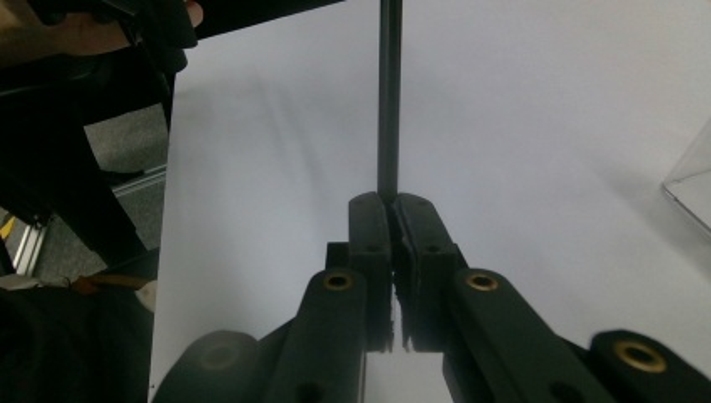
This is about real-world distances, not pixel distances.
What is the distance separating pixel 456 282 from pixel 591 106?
267 mm

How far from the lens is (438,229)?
0.082 m

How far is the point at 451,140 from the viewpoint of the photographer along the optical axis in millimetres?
270

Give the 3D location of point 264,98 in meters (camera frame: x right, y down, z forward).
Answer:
(-0.086, -0.097, 0.347)

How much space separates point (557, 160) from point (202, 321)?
0.246 meters

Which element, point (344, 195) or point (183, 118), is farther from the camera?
point (183, 118)

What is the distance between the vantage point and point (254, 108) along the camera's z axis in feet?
1.112

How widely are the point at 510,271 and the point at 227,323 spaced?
0.162 meters

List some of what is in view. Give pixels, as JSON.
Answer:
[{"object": "stick", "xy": [389, 101]}]

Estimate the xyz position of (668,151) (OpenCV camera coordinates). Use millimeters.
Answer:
(201, -31, 232)

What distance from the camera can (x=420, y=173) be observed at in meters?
0.256

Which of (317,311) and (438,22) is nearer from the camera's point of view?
(317,311)

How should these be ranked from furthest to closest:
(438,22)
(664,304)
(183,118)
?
(438,22), (183,118), (664,304)

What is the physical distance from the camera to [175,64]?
259 millimetres

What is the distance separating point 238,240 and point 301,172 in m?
0.069

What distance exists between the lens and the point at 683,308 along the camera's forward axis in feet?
0.572

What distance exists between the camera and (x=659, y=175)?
0.222 m

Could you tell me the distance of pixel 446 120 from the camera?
0.285 m
